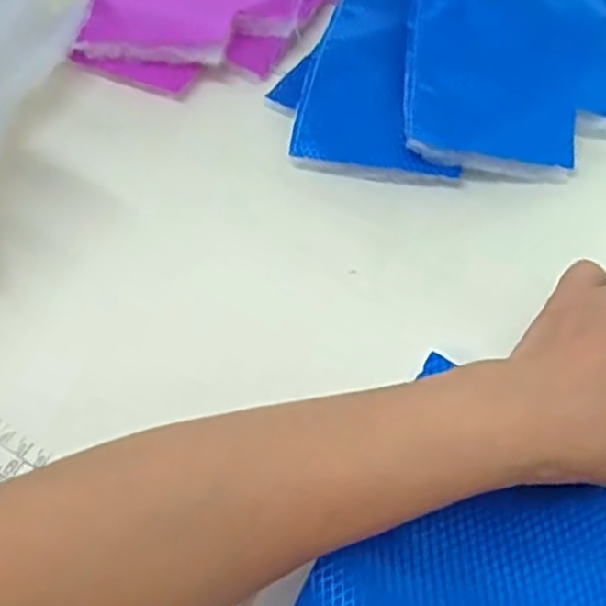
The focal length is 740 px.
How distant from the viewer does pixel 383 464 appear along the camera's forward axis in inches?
9.01

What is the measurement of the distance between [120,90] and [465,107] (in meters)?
0.193

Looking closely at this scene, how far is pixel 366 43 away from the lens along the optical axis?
0.392m

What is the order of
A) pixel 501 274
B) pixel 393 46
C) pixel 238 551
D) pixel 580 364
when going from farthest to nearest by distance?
1. pixel 393 46
2. pixel 501 274
3. pixel 580 364
4. pixel 238 551

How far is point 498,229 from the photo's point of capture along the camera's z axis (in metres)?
0.361

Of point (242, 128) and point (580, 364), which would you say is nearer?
point (580, 364)

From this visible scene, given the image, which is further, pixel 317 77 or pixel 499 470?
pixel 317 77

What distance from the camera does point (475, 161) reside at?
367 mm

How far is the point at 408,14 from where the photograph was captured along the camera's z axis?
0.392m

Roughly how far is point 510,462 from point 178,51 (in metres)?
0.302

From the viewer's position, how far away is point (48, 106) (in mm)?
403

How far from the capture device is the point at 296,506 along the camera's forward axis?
22.2 centimetres

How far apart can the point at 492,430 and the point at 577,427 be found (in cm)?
2.8

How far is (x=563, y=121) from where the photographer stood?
0.377 metres

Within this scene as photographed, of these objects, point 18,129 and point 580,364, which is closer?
point 580,364

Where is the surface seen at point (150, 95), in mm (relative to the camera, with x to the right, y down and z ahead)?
(-87, -118, 415)

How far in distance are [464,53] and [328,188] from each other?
0.339ft

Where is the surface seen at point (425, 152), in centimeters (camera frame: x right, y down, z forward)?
(6.1, -7.5, 36.2)

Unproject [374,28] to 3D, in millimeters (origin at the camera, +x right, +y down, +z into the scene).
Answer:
(39, -152, 399)

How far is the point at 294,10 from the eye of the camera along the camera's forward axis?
0.434 metres

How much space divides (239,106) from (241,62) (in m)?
0.030

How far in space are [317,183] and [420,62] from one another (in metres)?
0.083

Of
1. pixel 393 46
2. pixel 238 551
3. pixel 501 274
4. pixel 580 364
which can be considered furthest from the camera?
pixel 393 46
